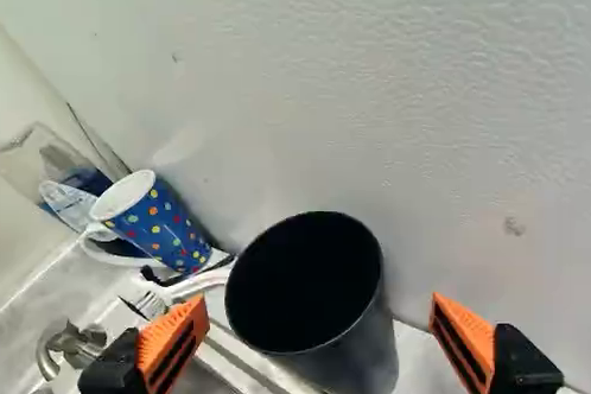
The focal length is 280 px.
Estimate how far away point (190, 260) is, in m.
0.412
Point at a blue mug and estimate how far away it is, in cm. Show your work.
Pixel: (140, 208)
Opposite edges: (142, 250), (168, 185)
Apparent size = √((168 - 142)² + (250 - 185)²) = 70 px
True size ≈ 9.1 cm
Distance from the camera = focal length × true size / apparent size = 280 × 9.1 / 70 = 36.4 cm
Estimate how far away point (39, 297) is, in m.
0.399
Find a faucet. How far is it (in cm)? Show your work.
Pixel: (80, 344)
Opposite edges: (36, 357), (104, 331)
Apparent size = √((104 - 36)² + (357 - 331)²) = 73 px
True size ≈ 9.1 cm
Distance from the camera = focal length × true size / apparent size = 280 × 9.1 / 73 = 34.9 cm
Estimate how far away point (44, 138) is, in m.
0.331
